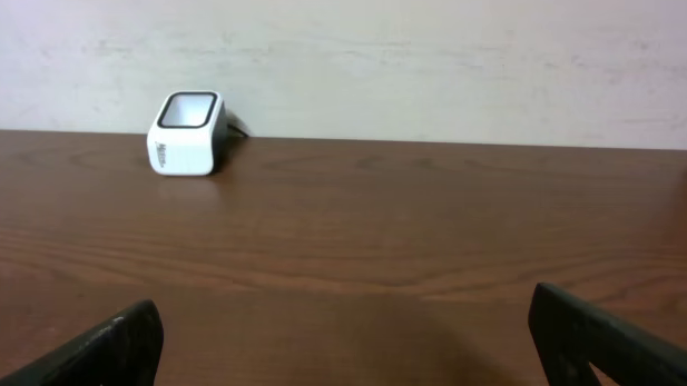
40 inches: is pixel (462, 217) farther than that from the camera? Write 1 for yes and 0 for no. -> 0
What's the length of the vector from pixel (462, 217) to pixel (189, 376)? (Unit: inches) -> Approximately 12.6 inches.
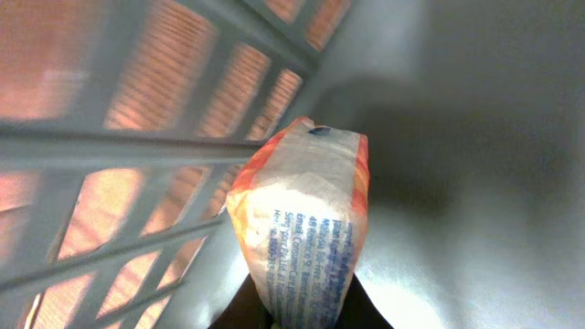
7 inches: is pixel (278, 55) farther than that from the camera? Write 1 for yes and 0 for no. -> 0
What's the length of the vector from pixel (483, 313) to pixel (278, 55)? (Unit: inches) -> Approximately 4.6 inches.
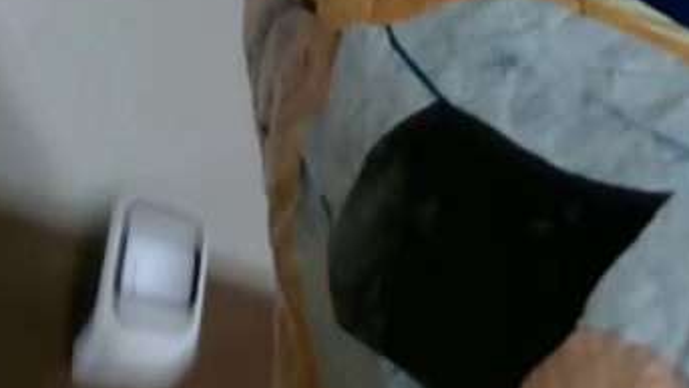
64 inches: is pixel (223, 226) farther than that from the camera? Write 1 for yes and 0 for no. -> 0
What's the length of the vector from pixel (215, 79) to pixel (7, 294)? (Unit: inches) -> Approximately 9.3 inches.
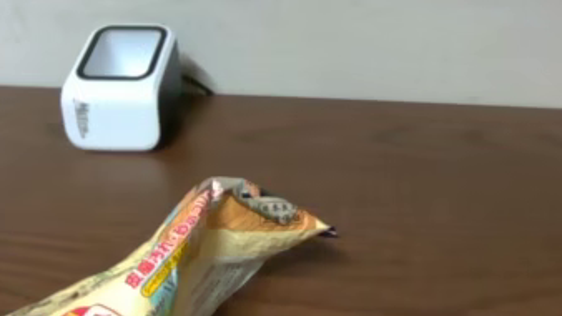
37 inches: is pixel (145, 163) farther than that from the camera? Write 1 for yes and 0 for no. -> 0
What's the length of the vector from pixel (145, 163) to pixel (541, 14)? (Unit: inches) -> Approximately 16.4 inches.
